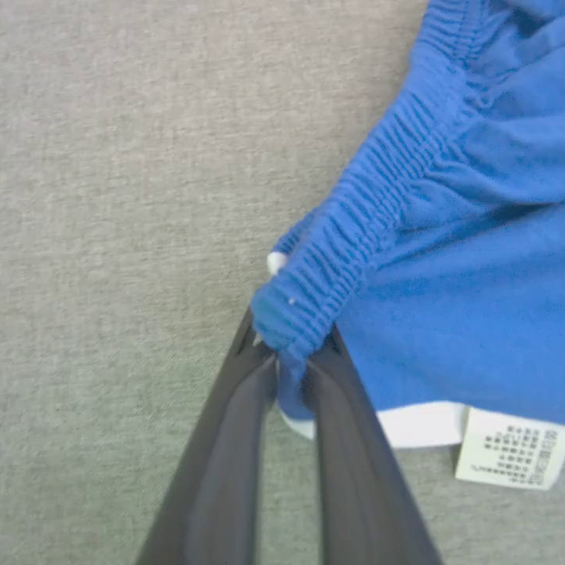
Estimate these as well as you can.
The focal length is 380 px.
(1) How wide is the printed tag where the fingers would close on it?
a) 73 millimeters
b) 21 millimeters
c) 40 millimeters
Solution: b
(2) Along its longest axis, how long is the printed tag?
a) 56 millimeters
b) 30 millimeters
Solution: b
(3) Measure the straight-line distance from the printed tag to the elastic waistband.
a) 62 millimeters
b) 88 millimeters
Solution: b
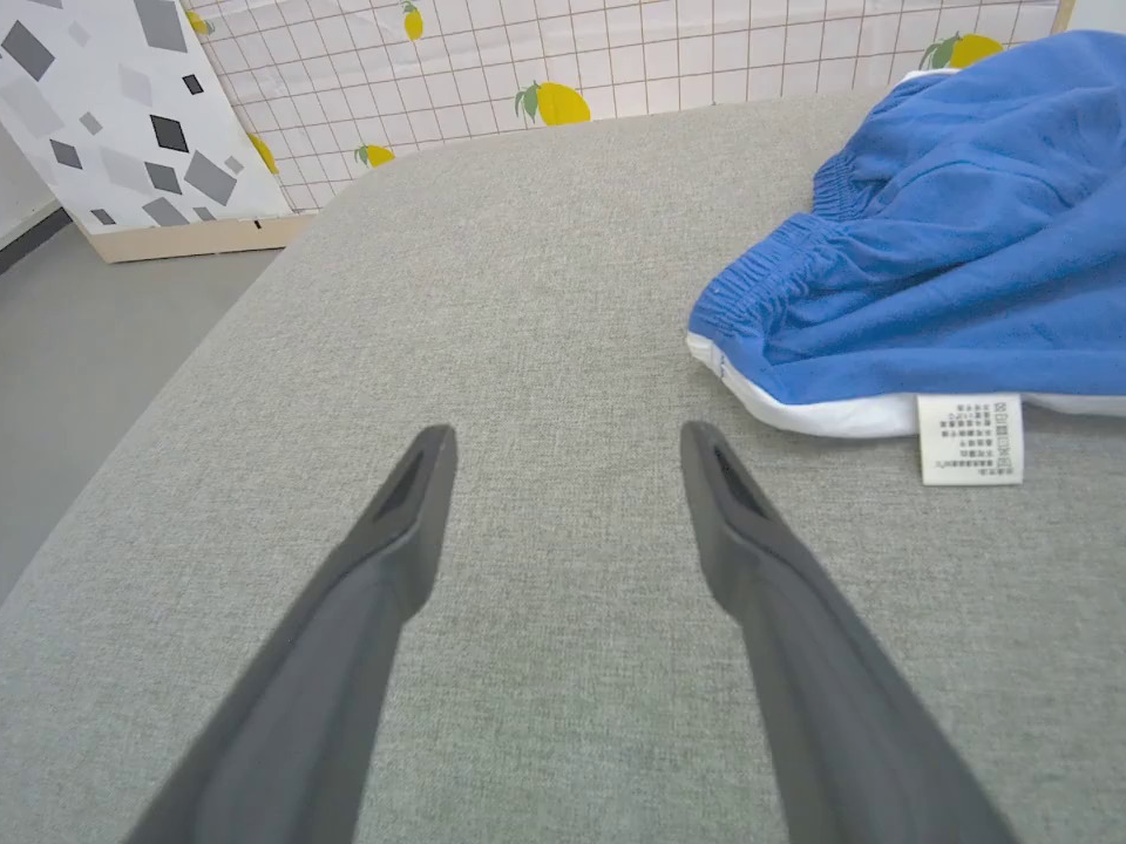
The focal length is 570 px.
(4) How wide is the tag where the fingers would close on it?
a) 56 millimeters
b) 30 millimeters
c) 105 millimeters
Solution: b
